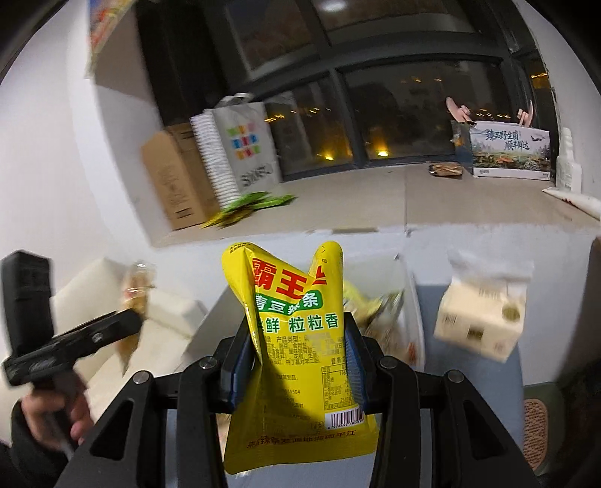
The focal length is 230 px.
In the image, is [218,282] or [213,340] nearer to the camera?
[213,340]

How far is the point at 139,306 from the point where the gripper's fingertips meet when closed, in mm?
115

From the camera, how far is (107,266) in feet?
3.068

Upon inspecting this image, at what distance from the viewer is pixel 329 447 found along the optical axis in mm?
81

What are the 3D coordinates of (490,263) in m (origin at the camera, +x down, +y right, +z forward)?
(0.004, 0.228, 0.200)

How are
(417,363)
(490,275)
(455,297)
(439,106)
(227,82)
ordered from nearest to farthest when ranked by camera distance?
(417,363) → (490,275) → (455,297) → (439,106) → (227,82)

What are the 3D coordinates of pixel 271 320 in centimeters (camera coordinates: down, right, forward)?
(2.8, -1.2, 10.4)

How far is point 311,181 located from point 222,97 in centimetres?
84.1

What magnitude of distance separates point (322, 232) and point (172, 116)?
1.060 metres

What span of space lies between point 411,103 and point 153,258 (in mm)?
1189

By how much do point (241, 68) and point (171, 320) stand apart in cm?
144.3

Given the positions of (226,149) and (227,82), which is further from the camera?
(227,82)

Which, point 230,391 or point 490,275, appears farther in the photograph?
point 490,275

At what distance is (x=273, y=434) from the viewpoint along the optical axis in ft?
0.279

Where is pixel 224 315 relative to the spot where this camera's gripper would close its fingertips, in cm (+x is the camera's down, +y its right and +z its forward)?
(5.4, -11.6, 22.5)

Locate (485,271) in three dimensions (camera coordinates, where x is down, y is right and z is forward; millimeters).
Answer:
(15, 226, 208)

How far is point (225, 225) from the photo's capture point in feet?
2.207

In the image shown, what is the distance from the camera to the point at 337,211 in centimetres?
50.6

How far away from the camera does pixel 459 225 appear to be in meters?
0.312

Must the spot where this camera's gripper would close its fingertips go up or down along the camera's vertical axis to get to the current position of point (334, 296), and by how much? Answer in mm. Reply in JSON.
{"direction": "up", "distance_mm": 19}

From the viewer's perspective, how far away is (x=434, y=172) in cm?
54.4

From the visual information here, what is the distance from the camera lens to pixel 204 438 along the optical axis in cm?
4.5

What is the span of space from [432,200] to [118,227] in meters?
1.271

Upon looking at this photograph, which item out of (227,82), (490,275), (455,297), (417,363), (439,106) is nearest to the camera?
(417,363)

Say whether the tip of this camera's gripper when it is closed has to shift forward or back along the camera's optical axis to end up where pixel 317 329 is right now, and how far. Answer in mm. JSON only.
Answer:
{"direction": "back", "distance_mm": 26}

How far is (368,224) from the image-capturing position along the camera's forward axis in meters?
0.409

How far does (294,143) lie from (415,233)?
75.4cm
